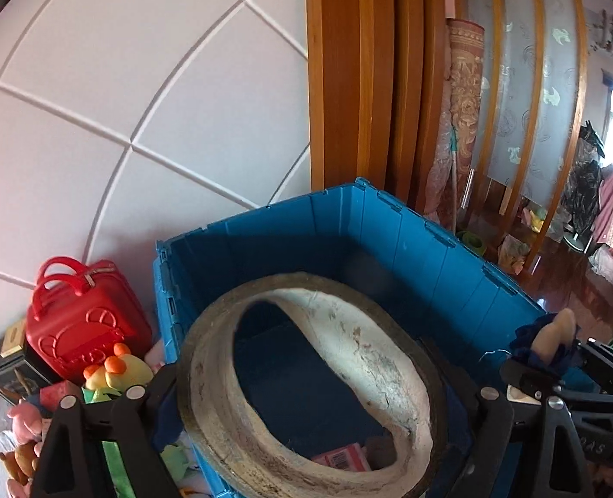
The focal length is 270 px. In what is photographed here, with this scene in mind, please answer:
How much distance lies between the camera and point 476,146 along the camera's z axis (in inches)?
39.48

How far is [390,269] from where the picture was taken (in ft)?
1.63

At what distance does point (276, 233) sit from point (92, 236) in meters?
0.45

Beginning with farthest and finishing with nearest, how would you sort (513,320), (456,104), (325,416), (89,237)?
(456,104) > (89,237) > (325,416) > (513,320)

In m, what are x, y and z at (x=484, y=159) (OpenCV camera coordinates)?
(0.836, -0.437, 1.016)

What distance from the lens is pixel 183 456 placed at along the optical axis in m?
0.30

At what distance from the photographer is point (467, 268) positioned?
343 mm

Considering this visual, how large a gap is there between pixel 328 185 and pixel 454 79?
2.307ft

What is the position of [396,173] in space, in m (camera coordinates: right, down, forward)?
(0.279, -0.238, 0.779)

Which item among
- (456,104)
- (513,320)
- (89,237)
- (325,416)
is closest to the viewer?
(513,320)

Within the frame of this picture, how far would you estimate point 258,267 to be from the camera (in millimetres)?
507

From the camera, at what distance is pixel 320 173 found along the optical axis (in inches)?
27.03

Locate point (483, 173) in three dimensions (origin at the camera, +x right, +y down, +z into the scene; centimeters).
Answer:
(85.4, -38.1, 106.4)

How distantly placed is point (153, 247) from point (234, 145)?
1.066 feet

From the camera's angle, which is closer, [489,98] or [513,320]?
[513,320]

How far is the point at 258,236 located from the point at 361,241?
8.47 inches

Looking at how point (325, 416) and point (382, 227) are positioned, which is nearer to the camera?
point (325, 416)

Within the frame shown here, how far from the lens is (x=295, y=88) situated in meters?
0.62

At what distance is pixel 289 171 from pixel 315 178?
0.281 ft

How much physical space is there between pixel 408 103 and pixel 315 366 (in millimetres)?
710

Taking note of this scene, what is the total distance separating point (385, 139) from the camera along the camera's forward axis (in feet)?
2.22

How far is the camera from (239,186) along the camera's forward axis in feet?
2.22
